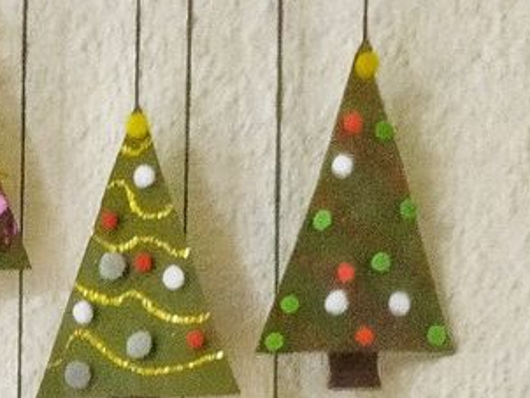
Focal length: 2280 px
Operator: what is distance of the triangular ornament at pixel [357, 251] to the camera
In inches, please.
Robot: Its depth is about 30.2 inches.
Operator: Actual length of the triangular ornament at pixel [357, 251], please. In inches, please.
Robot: 4.4 inches.
